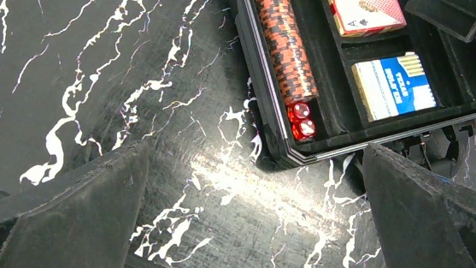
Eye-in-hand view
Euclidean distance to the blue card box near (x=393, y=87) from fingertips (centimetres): 30.1
